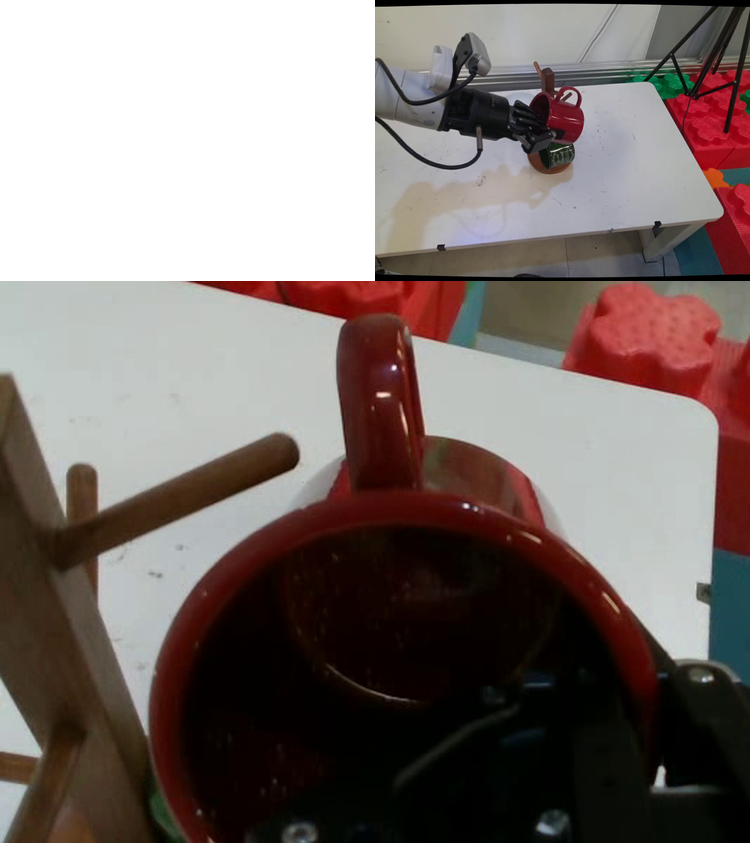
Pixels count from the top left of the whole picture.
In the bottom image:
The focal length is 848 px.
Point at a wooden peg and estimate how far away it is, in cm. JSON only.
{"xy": [176, 497], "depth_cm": 20.1}
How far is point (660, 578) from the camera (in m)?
0.547
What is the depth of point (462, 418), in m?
0.629
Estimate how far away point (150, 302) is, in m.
0.681
